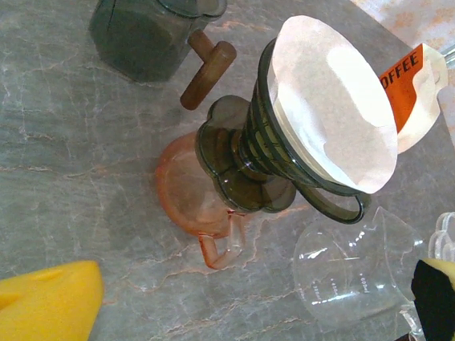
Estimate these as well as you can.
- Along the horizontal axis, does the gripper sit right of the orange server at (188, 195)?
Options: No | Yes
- Yes
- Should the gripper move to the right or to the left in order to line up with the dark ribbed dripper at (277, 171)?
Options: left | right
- right
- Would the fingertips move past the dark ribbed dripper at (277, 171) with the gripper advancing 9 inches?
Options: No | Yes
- Yes
